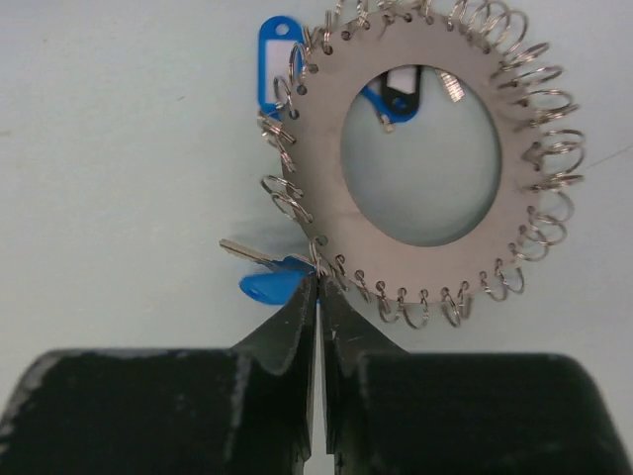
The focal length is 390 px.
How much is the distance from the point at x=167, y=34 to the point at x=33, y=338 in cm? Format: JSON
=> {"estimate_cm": 15.1}
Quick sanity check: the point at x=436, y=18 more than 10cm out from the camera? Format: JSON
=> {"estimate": true}
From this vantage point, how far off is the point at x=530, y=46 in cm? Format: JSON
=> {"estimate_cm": 19.4}
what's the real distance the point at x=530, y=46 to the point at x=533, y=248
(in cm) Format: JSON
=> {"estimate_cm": 10.3}
